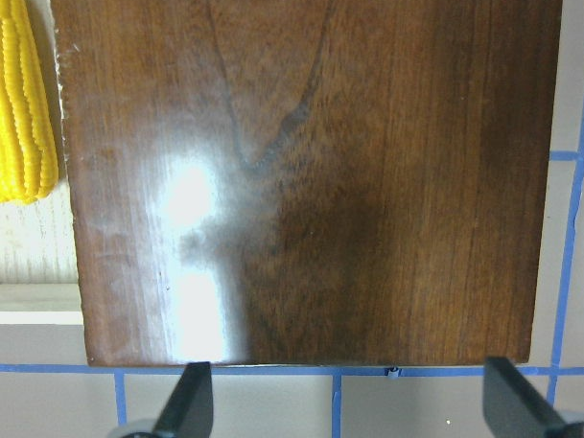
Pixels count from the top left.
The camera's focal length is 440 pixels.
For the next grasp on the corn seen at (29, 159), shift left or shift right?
left
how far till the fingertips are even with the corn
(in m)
0.137m
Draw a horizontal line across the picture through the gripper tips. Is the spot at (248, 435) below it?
yes
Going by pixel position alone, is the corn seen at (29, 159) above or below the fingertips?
above
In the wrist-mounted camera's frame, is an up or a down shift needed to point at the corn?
up
